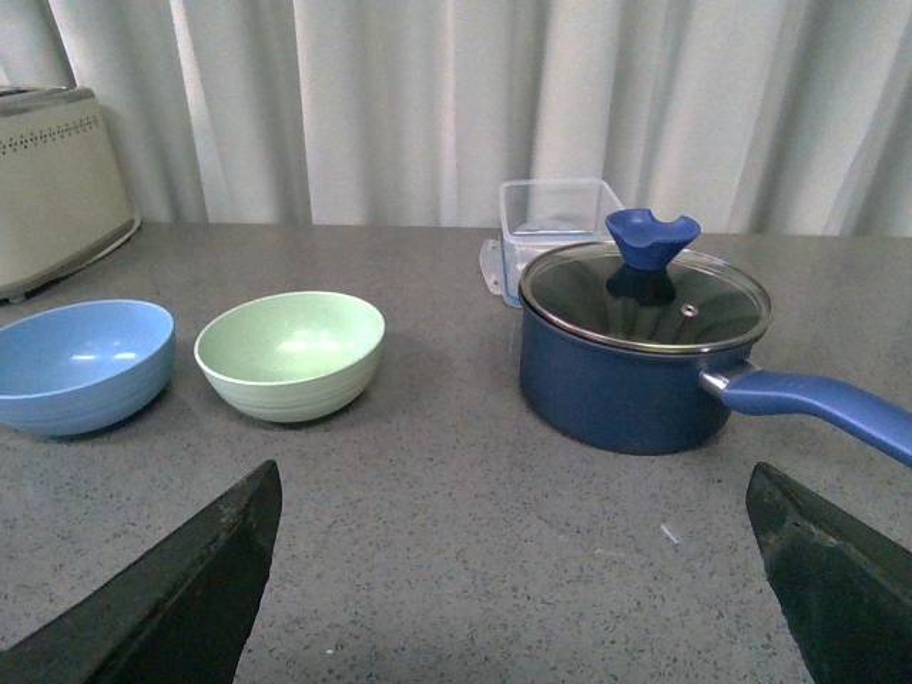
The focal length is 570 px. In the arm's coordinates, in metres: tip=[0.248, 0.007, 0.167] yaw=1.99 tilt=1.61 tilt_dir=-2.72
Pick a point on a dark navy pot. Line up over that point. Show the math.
Dark navy pot: at (646, 349)
Where the gripper would land: below the image
Offset right in the image: about 0.098 m
Offset up in the image: about 0.212 m
Image right, in the arm's axes = (cos(yaw), sin(yaw)) = (cos(1.99), sin(1.99)) = (-0.407, 0.913)
Image up, in the arm's axes = (-sin(yaw), cos(yaw)) = (-0.913, -0.407)
Move = offset right * image right + offset up * image up = 0.098 * (-0.407, 0.913) + 0.212 * (-0.913, -0.407) = (-0.233, 0.003) m
Target = tip + move = (0.248, 0.007) + (-0.233, 0.003) = (0.015, 0.010) m
Length of the move = sqrt((-0.233)^2 + 0.003^2) = 0.233 m
Lined up to begin with (within 0.02 m)? 0.233 >= 0.02, so no
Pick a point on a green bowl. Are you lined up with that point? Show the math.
Green bowl: at (292, 355)
Where the gripper would land: below the image
Offset right in the image: about -0.149 m
Offset up in the image: about 0.332 m
Image right, in the arm's axes = (cos(yaw), sin(yaw)) = (cos(1.99), sin(1.99)) = (-0.407, 0.913)
Image up, in the arm's axes = (-sin(yaw), cos(yaw)) = (-0.913, -0.407)
Move = offset right * image right + offset up * image up = -0.149 * (-0.407, 0.913) + 0.332 * (-0.913, -0.407) = (-0.242, -0.271) m
Target = tip + move = (0.248, 0.007) + (-0.242, -0.271) = (0.006, -0.264) m
Length of the move = sqrt((-0.242)^2 + (-0.271)^2) = 0.363 m
Lined up (within 0.02 m)? 0.363 >= 0.02, so no
